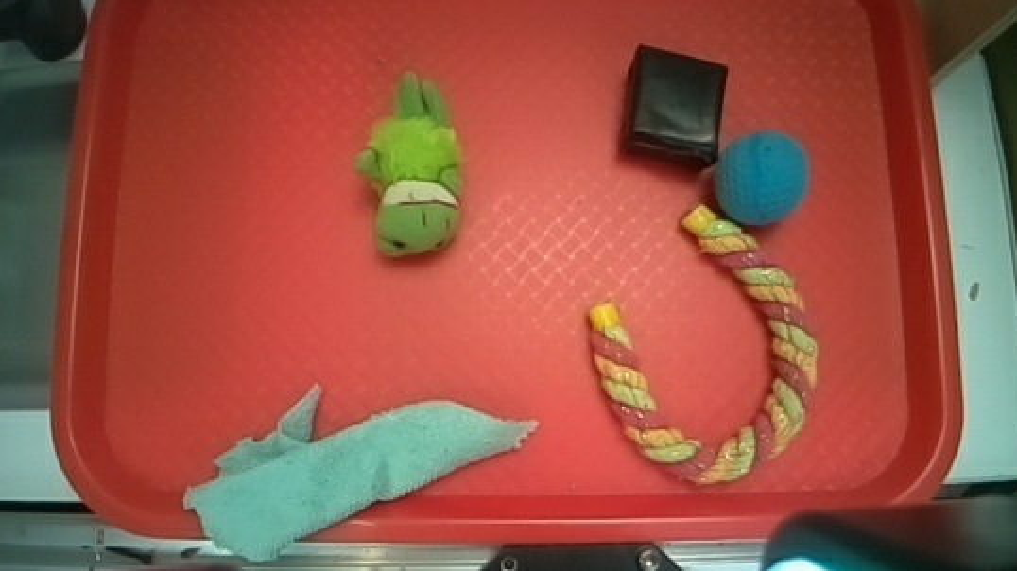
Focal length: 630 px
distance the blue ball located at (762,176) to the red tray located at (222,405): 26.3 cm
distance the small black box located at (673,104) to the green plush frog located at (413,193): 12.4 cm
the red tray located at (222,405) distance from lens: 28.5 cm
